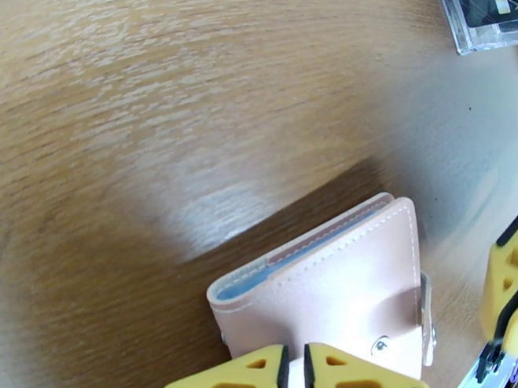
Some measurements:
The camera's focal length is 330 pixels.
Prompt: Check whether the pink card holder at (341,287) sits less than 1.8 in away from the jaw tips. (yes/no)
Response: Yes.

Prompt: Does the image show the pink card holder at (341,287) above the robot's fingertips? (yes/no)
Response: Yes.

